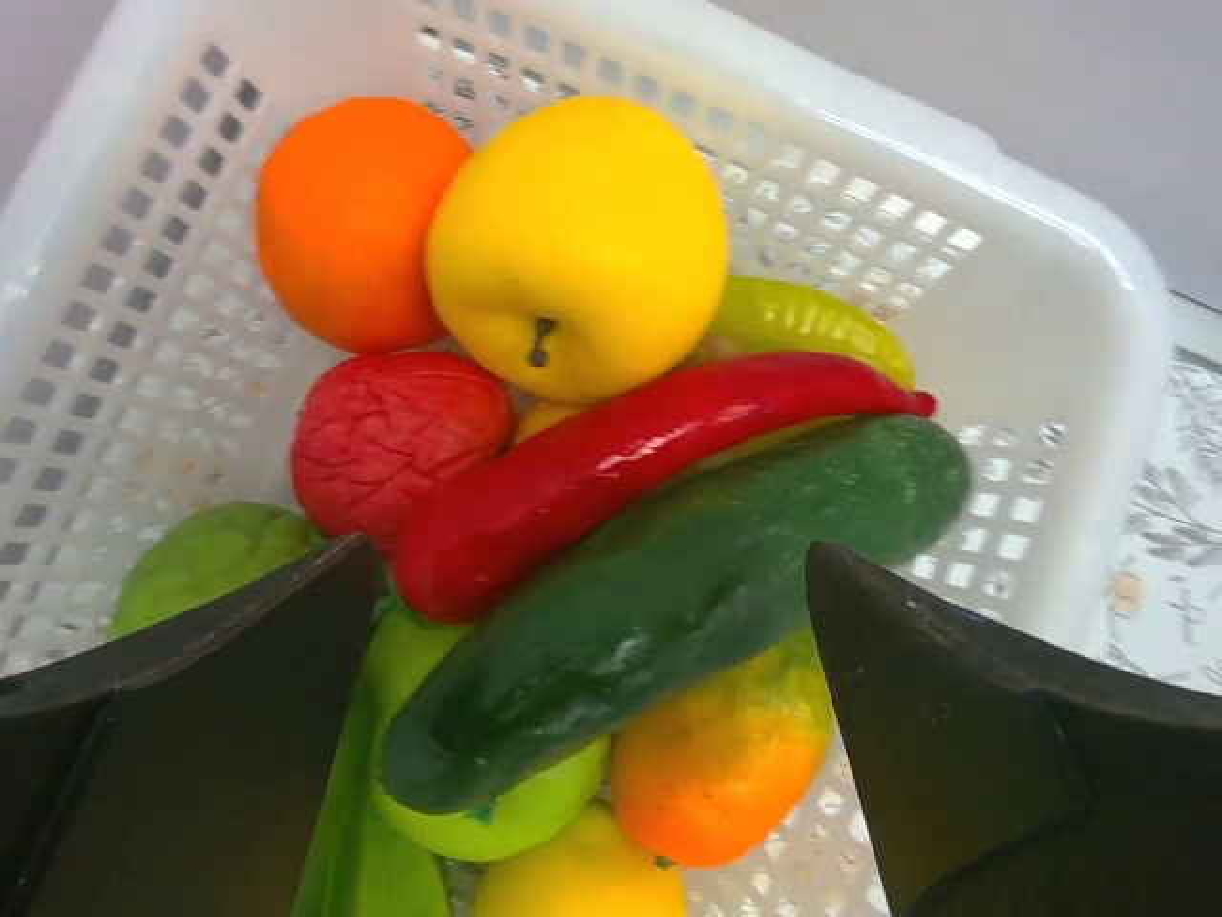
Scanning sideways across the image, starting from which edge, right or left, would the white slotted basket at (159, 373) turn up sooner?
Left.
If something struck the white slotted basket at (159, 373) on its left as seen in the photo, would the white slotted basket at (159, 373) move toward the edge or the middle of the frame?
The middle.
